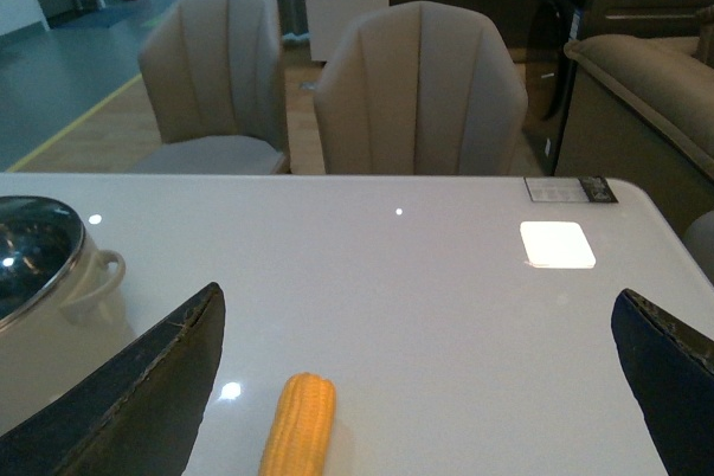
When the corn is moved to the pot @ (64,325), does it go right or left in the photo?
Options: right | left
left

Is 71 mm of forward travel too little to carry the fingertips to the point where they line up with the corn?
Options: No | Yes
Yes

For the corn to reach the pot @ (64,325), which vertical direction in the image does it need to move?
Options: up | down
up

